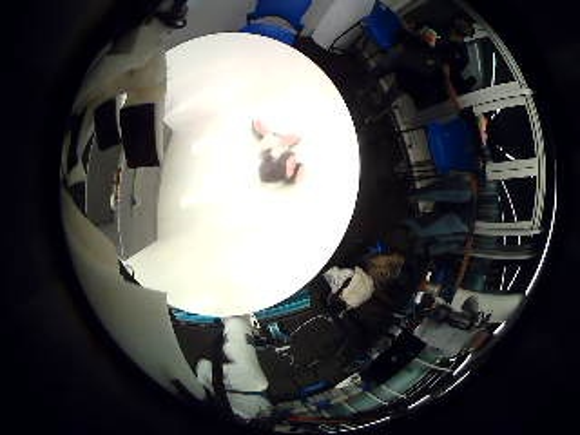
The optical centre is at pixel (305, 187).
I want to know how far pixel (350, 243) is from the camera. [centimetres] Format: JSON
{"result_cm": 137.5}
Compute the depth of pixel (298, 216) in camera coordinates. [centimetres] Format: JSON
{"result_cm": 39.6}
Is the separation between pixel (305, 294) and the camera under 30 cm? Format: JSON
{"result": false}
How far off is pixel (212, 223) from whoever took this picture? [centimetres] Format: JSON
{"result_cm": 30.4}
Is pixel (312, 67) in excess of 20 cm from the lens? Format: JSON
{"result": true}
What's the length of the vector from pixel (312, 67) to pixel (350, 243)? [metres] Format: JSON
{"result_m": 1.517}
